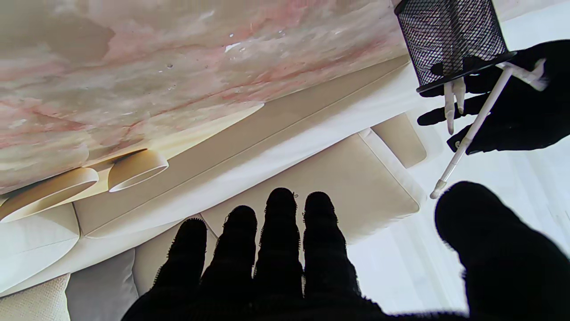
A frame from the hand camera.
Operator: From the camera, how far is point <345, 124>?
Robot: The camera is separated from point <345, 124> by 55.6 cm.
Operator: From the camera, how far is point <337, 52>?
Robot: The camera is separated from point <337, 52> by 36.3 cm.
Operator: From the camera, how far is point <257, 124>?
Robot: The camera is separated from point <257, 124> by 54.4 cm.
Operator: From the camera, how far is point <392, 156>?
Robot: The camera is separated from point <392, 156> by 55.6 cm.
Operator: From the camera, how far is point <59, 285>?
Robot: The camera is separated from point <59, 285> by 47.3 cm.
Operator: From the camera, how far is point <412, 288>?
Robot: The camera is separated from point <412, 288> by 52.2 cm.
